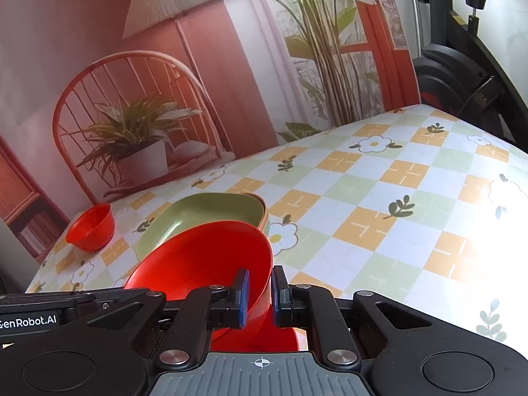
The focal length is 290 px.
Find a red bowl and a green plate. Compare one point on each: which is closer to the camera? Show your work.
Red bowl: at (90, 239), depth ~ 46.2 cm
Green plate: at (196, 209), depth ~ 40.8 cm
Compare the depths: 40.8 < 46.2
Answer: green plate
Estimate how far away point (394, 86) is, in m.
0.61
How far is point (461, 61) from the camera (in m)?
0.50
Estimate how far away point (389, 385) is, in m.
0.04
